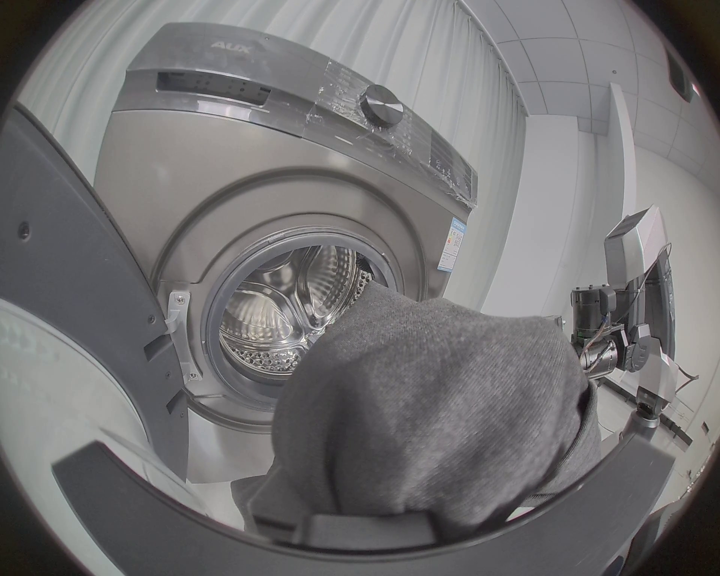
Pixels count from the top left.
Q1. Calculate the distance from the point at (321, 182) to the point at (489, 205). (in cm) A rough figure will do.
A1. 182 cm

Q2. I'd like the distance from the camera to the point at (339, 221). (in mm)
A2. 244 mm

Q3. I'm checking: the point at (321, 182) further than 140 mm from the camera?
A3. yes

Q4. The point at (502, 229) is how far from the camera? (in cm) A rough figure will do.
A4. 177 cm

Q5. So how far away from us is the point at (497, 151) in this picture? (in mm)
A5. 1253 mm

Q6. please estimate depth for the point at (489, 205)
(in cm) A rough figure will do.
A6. 144 cm

